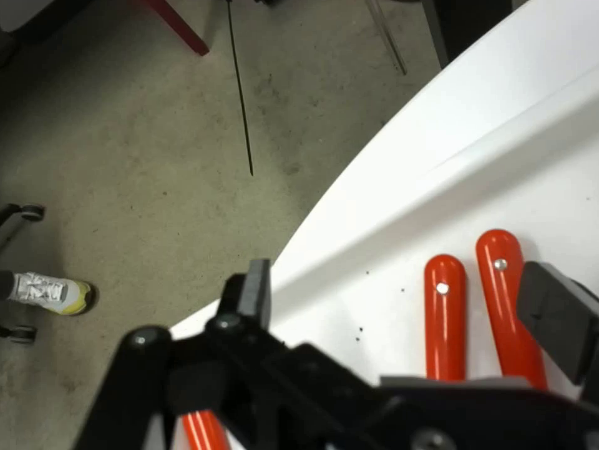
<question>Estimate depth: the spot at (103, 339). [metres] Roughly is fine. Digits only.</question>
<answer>1.3</answer>
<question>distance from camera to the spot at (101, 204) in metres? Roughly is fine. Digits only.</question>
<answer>1.4</answer>
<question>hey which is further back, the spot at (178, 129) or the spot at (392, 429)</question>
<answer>spot at (178, 129)</answer>
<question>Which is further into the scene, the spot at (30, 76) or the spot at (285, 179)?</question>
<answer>spot at (30, 76)</answer>
